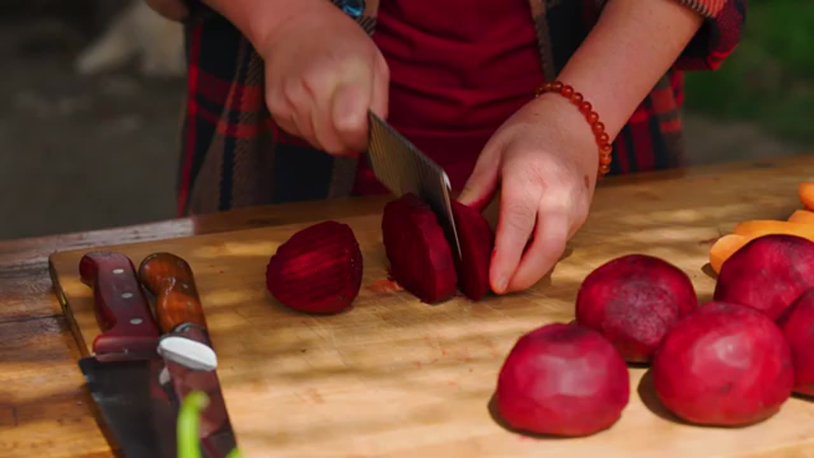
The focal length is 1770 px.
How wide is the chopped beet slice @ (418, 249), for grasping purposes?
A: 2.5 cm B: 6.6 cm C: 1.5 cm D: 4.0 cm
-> D
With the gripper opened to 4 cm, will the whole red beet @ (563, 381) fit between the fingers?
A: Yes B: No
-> B
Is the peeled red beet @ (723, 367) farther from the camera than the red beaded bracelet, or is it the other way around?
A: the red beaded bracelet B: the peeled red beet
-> A
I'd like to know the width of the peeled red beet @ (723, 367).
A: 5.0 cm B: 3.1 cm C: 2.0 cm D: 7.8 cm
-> D
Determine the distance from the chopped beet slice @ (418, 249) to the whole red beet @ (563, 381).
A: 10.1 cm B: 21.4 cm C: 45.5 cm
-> B
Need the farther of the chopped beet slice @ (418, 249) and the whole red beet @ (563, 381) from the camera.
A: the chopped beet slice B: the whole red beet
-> A
